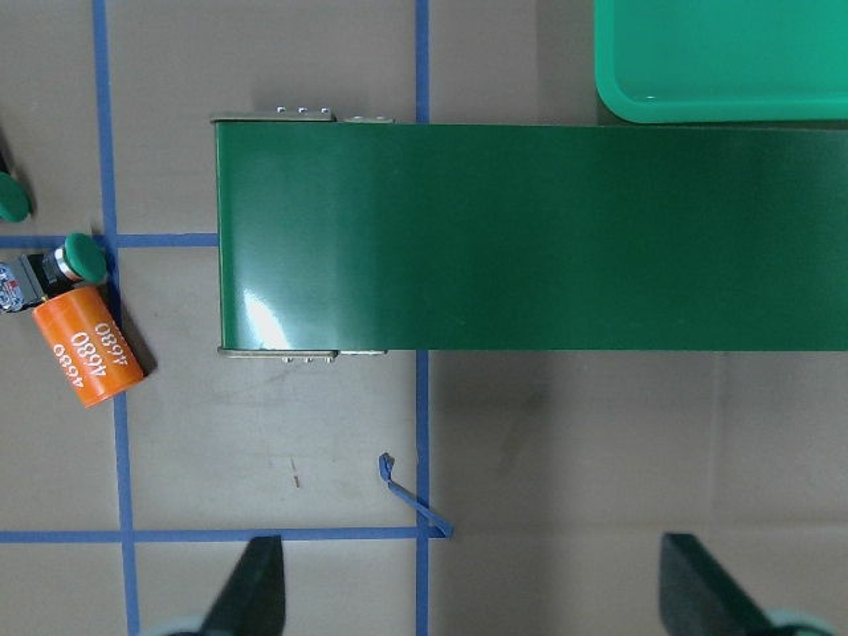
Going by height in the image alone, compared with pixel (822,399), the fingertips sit lower.
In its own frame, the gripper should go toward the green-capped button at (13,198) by 315 millimetres left and 116 millimetres up.
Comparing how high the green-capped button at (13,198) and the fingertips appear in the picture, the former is higher.
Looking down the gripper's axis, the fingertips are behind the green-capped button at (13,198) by 300 millimetres.
